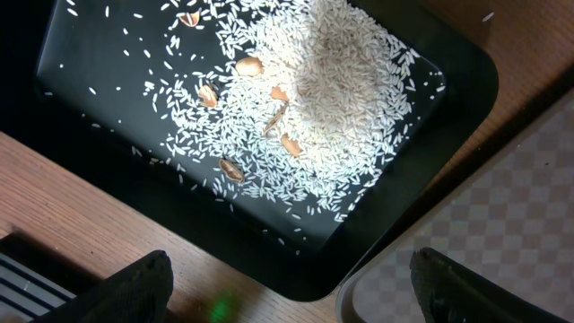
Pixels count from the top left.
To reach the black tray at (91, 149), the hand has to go left.
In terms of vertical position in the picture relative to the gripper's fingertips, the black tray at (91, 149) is further up.
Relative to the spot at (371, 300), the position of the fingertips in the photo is higher.
